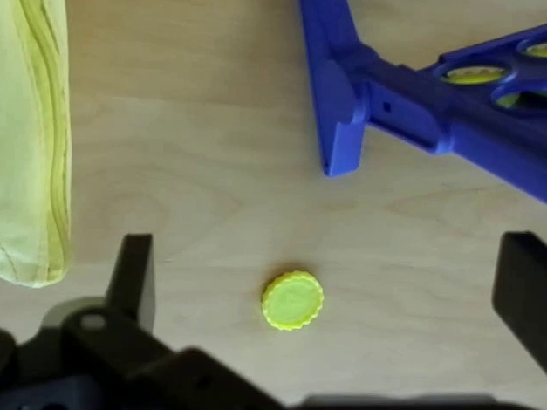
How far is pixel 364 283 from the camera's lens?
0.342m

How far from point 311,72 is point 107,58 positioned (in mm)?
84

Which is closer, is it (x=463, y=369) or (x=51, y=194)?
(x=51, y=194)

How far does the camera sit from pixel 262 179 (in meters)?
0.293

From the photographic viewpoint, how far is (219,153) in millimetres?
279

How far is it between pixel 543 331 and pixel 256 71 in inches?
6.41

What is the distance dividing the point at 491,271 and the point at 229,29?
8.28 inches

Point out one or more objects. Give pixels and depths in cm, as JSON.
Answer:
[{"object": "pale wooden table", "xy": [188, 78], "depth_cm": 26.0}, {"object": "round yellow plastic disc", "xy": [292, 300], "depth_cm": 32.2}]

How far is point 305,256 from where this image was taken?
32.1cm

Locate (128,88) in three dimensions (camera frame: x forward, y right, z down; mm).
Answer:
(252, -59, -47)

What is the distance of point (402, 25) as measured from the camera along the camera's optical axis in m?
0.285

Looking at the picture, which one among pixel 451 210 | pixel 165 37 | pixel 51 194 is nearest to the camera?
pixel 51 194

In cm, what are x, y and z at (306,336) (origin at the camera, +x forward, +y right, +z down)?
(34.2, 1.7, 6.9)

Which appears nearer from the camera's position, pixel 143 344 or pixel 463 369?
pixel 143 344

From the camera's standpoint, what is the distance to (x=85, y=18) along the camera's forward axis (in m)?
0.235

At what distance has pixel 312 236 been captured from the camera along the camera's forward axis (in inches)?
12.49

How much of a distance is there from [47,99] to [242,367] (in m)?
0.188

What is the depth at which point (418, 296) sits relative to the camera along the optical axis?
36.0 centimetres
